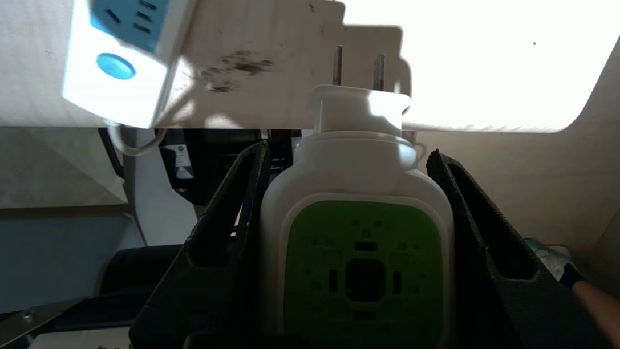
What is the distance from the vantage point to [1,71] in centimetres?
24.3

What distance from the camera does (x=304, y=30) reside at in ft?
0.773

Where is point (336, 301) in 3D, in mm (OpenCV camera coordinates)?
(5, 26, 76)

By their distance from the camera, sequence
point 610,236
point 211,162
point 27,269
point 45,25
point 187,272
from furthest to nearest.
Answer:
1. point 610,236
2. point 27,269
3. point 211,162
4. point 45,25
5. point 187,272

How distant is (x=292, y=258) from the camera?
0.078m

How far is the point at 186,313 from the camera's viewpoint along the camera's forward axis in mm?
66

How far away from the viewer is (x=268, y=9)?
22.9cm

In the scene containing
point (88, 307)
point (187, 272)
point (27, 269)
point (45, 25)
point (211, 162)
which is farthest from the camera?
point (27, 269)

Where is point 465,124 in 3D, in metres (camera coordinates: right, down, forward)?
(0.118, -0.038, 0.276)

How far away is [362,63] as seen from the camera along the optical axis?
0.248 m

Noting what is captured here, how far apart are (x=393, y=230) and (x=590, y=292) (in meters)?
1.538

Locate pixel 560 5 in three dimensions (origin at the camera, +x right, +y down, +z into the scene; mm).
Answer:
(159, -108, 227)

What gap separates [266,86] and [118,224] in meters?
1.206

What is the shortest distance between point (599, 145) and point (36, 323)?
1.574 metres

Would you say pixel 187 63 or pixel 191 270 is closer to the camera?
pixel 191 270

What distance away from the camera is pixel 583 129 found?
1.212 meters

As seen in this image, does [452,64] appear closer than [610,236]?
Yes

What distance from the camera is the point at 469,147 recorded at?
125.4 cm

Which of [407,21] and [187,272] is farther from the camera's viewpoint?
[407,21]

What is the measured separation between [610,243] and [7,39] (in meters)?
1.900

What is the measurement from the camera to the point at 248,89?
10.07 inches

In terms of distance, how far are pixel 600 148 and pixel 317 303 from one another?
5.119 feet

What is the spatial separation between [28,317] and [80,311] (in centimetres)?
4.6
